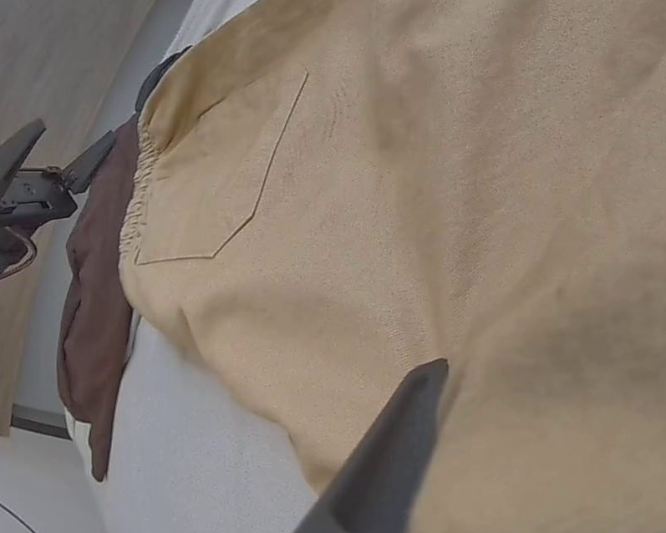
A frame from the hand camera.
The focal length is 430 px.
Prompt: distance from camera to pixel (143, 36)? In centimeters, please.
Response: 97.9

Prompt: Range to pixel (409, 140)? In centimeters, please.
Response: 16.2

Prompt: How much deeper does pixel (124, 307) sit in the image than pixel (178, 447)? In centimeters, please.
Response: 16.8

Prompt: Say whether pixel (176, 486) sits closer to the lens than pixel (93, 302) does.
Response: yes

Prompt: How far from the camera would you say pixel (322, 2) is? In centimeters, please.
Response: 25.3

